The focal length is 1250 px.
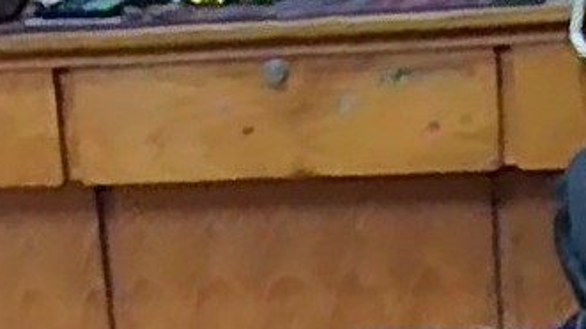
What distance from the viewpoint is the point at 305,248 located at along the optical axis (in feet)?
5.46

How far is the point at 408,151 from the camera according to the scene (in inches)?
60.47

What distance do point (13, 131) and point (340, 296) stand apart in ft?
1.58

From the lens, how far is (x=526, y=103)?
1.48m

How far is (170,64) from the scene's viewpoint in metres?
1.52

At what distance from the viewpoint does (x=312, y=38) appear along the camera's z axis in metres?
1.49

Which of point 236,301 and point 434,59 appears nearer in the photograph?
point 434,59

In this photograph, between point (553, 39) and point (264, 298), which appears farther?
point (264, 298)

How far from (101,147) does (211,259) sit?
219mm

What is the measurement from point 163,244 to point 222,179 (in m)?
0.17

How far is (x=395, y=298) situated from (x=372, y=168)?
19.3cm

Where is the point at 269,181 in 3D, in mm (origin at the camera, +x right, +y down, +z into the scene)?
(-29, 21, 1585)

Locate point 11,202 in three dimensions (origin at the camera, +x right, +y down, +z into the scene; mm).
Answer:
(-378, 51, 1684)

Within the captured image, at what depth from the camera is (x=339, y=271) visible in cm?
166.2

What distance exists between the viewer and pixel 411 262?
5.334ft

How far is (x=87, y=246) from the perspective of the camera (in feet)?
5.67

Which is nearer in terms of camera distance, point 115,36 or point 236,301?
point 115,36

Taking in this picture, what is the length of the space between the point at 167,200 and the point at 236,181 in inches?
4.78

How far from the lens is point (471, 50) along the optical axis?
1468 mm

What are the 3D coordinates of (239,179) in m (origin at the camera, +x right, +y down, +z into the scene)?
(-0.067, 0.019, 1.588)

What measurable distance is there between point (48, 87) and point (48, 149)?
91 millimetres
